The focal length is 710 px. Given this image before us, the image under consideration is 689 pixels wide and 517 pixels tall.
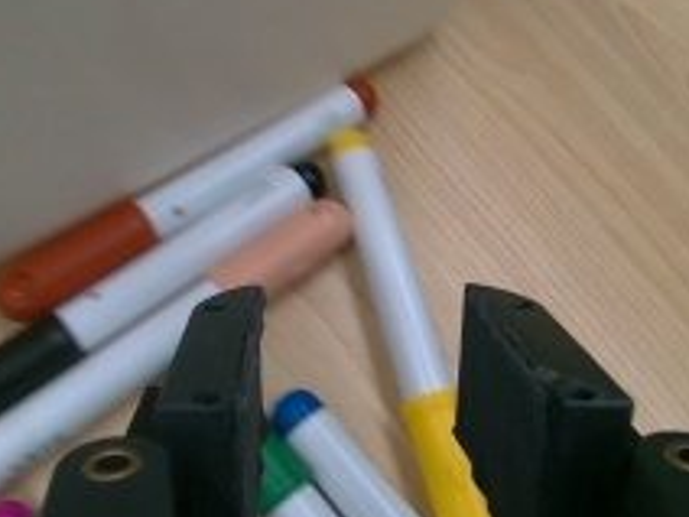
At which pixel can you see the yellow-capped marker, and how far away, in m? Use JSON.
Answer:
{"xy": [404, 330], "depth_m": 0.200}

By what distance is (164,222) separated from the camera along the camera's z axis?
0.659 feet

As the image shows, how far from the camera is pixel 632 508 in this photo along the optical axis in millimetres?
68

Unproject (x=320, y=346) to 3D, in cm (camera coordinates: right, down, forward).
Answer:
(-0.8, 2.6, 20.7)

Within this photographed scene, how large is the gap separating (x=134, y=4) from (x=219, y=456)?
10.9cm

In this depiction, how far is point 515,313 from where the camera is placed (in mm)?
89

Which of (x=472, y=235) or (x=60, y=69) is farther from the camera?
(x=472, y=235)

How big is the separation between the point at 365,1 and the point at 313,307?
90 millimetres

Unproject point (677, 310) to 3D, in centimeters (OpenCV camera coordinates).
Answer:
(10.7, 1.7, 23.4)

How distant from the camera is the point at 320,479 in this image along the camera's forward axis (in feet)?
0.586

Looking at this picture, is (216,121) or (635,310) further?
(635,310)

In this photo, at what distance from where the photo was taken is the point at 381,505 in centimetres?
17.4

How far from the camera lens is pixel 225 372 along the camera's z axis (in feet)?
0.246

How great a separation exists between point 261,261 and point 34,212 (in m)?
0.062

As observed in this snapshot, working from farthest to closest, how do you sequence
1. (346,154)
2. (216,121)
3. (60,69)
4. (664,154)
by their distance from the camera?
(664,154)
(346,154)
(216,121)
(60,69)

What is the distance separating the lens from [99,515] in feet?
0.191

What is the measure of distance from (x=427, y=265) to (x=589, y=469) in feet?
0.511

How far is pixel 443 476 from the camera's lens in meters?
0.183
